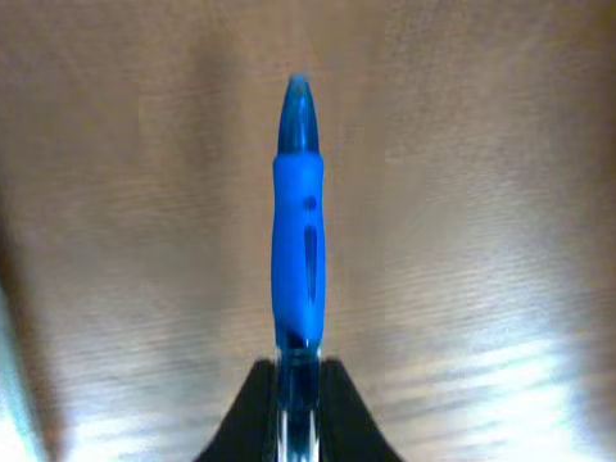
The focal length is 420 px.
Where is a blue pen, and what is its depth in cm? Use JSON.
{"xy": [298, 238], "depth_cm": 8.2}
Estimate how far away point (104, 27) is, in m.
0.110
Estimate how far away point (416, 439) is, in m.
0.130
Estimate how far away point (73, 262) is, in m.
0.120
